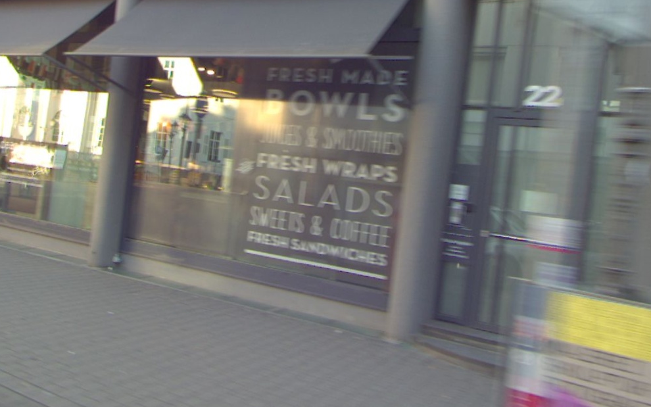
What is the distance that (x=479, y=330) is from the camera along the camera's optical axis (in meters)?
7.11

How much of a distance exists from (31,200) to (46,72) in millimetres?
10267

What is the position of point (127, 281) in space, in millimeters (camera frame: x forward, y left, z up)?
(8165, 2550, -967)

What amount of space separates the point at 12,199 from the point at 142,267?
1279 cm

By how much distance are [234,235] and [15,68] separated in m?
6.44

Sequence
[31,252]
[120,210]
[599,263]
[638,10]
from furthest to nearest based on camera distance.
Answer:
[31,252] → [120,210] → [599,263] → [638,10]

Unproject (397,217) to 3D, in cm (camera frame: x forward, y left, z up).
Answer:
(739, -79, -16)

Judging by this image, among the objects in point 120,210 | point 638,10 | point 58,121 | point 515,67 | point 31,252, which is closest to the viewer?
point 638,10

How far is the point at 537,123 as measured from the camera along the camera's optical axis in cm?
696

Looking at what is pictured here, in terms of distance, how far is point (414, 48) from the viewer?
24.2 feet

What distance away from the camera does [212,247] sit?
27.6 ft

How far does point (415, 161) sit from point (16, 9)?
7.09 meters

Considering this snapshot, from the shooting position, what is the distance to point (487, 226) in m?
7.13

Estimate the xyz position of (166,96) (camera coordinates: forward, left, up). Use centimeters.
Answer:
(1064, 268, 172)

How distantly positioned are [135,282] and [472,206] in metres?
4.24

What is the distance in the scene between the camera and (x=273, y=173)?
808cm

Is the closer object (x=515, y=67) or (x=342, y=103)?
(x=342, y=103)

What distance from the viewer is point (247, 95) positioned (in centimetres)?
827

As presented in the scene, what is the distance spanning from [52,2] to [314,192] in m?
5.39

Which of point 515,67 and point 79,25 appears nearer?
point 79,25

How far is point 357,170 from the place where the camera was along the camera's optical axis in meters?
7.59

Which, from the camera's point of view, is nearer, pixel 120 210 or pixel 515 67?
pixel 120 210

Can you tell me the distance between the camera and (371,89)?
24.8 ft
